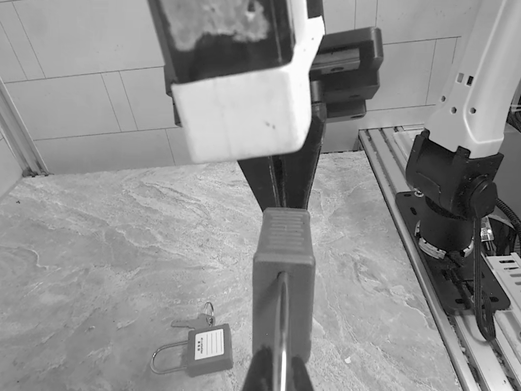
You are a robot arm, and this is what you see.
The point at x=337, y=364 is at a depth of 36.1 cm.
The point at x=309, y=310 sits 11.5 cm from the camera.
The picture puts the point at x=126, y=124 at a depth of 72.7 cm.
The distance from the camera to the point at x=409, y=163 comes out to 38.3 cm.
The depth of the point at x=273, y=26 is 7.3 cm.
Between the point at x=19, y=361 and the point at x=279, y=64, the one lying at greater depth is the point at x=19, y=361.
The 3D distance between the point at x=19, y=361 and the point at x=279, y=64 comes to 48.3 cm.
